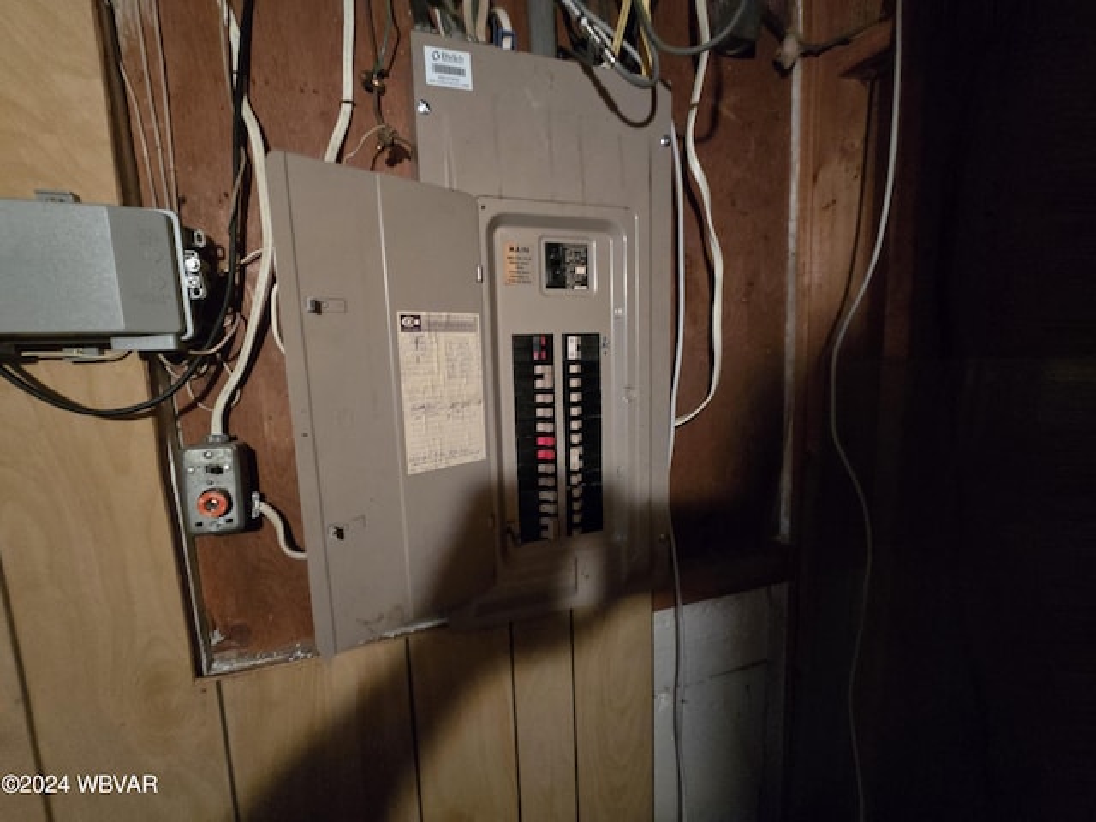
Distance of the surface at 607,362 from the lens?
From the lens, the surface at 607,362 is about 73.8 cm away.
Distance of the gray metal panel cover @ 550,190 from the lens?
From the lens, the gray metal panel cover @ 550,190 is about 68.4 cm away.
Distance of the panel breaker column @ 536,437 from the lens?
From the lens, the panel breaker column @ 536,437 is about 71.7 cm away.
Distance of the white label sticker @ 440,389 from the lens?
From the lens, the white label sticker @ 440,389 is about 63.1 cm away.
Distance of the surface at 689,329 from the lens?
From the lens, the surface at 689,329 is about 89.5 cm away.
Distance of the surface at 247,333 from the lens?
From the lens, the surface at 247,333 is about 68.8 cm away.
